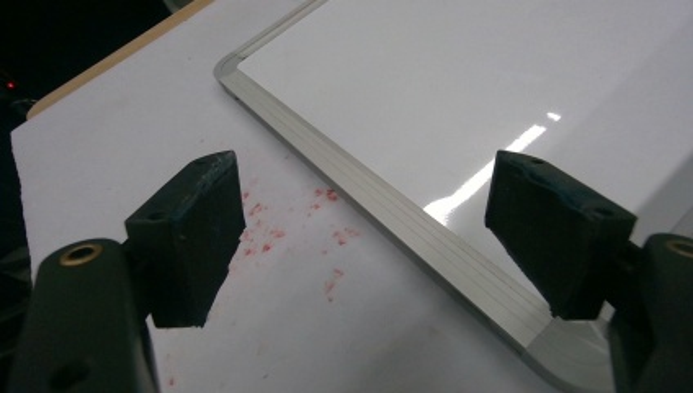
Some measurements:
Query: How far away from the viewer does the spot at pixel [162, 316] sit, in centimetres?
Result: The depth is 7.6 centimetres.
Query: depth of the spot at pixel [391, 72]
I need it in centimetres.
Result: It's about 21.7 centimetres away.
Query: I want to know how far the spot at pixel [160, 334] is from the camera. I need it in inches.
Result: I'd say 6.4 inches.
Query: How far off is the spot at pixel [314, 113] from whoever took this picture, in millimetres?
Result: Approximately 213 millimetres.
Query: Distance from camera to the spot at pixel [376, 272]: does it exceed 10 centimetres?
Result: yes
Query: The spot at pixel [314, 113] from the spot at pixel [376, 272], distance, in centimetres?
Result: Roughly 10.7 centimetres.
